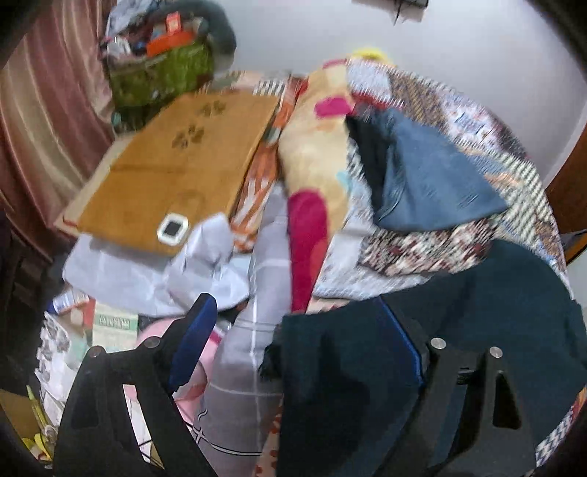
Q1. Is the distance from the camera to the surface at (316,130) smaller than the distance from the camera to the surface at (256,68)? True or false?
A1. True.

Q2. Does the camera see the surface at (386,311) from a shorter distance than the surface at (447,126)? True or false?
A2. True.

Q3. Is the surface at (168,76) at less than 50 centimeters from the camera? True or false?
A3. False.

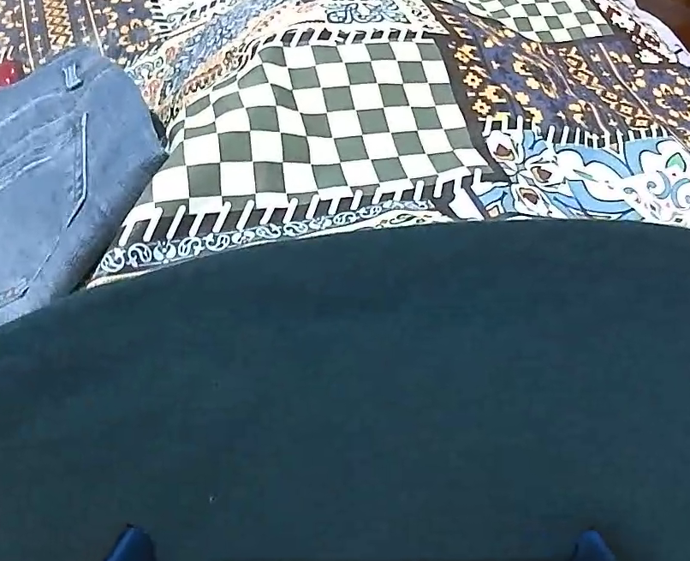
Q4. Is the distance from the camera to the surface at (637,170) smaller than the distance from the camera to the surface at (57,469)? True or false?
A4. False.

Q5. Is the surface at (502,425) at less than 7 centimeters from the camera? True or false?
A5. False.

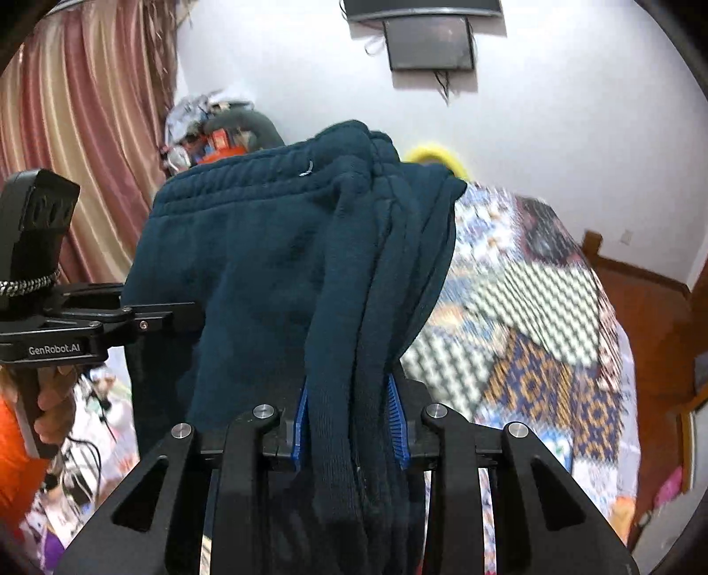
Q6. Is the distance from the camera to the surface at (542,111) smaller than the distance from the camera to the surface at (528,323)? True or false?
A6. False.

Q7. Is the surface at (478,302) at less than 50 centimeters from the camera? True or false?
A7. True.

